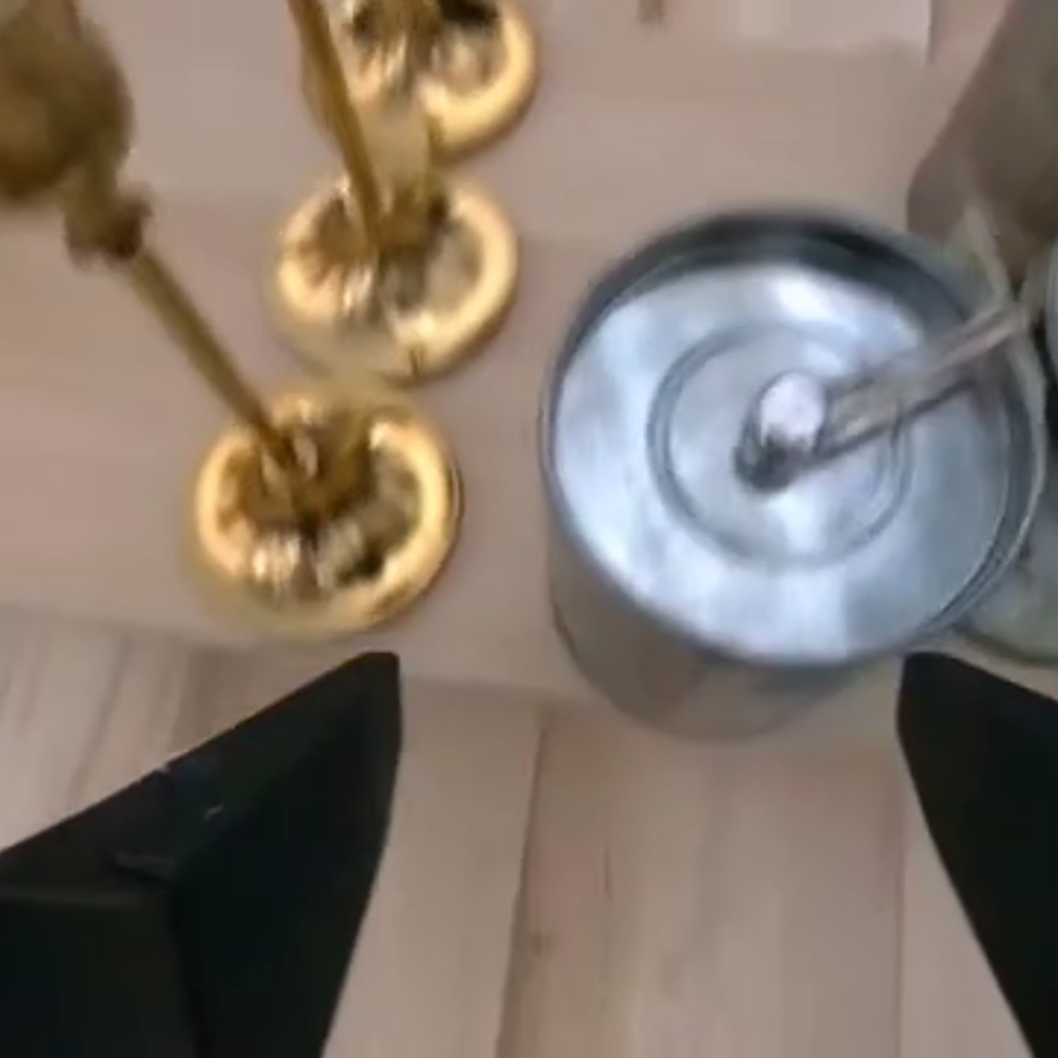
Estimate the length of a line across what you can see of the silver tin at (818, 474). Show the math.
Actual size ≈ 7.8 cm
Edges: (545, 474), (1038, 474)
Apparent size = 1038 - 545 = 493 px
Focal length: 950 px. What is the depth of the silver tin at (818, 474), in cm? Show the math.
Depth = focal length * actual size / apparent size = 950 * 7.8 / 493 = 15.0 cm
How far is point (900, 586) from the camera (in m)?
0.142
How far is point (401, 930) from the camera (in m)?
0.341
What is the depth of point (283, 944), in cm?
7.5
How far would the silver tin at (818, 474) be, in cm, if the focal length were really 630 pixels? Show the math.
Depth = focal length * actual size / apparent size = 630 * 7.8 / 493 = 10.0 cm
